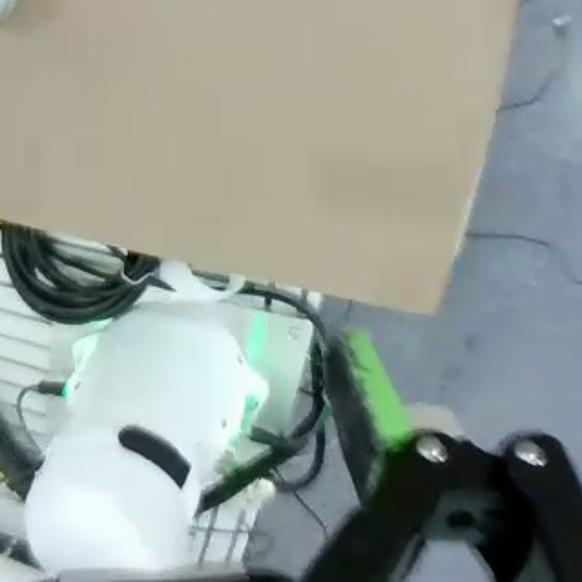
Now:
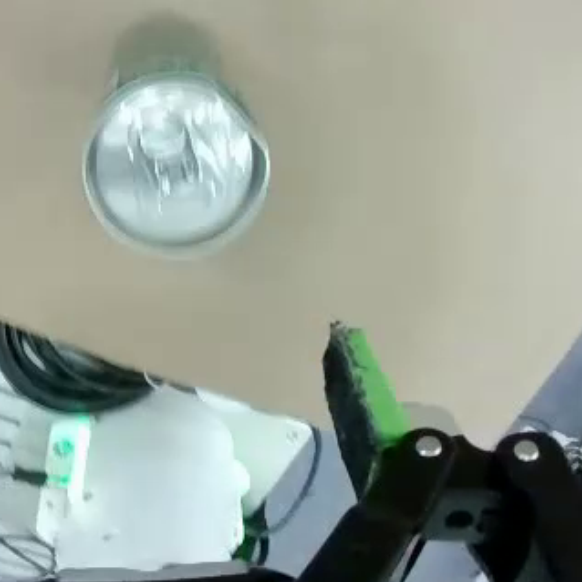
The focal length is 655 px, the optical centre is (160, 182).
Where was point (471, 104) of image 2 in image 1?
out of view
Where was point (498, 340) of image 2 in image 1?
[383, 156]
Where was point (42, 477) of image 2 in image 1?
[66, 388]
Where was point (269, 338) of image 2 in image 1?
[142, 183]
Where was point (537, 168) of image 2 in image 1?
out of view
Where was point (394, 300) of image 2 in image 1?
[242, 127]
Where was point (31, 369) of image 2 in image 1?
[41, 288]
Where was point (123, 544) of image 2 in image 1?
[88, 415]
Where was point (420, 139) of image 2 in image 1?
out of view
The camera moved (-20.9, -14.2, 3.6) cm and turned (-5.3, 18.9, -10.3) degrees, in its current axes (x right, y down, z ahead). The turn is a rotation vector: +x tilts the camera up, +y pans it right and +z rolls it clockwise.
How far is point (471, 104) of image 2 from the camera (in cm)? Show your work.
Same point in image 1: out of view, so can't triangulate
Depth: about 31.7 cm
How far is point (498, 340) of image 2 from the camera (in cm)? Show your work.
Same point in image 1: (383, 156)
Lens distortion: too large to triangulate
Depth: about 37.5 cm
